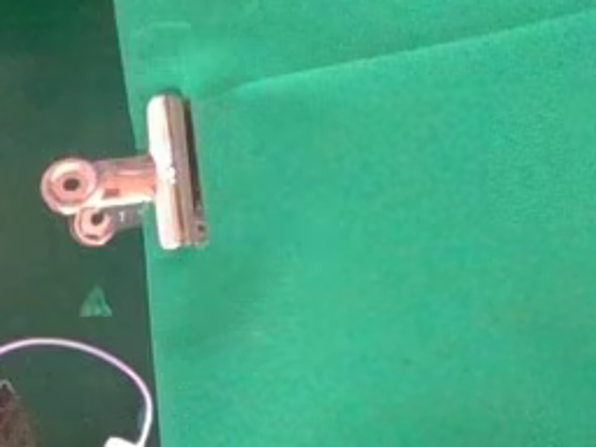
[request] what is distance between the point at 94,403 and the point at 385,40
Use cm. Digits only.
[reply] 19.7
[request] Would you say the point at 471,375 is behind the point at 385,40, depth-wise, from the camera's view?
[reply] Nope
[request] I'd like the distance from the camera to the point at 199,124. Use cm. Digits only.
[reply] 44.5
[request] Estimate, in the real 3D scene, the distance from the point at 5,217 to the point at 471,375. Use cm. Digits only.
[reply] 21.1
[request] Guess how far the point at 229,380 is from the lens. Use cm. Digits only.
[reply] 38.9
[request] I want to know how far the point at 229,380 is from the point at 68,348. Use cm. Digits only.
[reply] 6.9
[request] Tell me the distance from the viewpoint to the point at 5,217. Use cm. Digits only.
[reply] 44.1
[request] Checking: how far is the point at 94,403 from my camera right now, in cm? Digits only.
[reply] 39.4
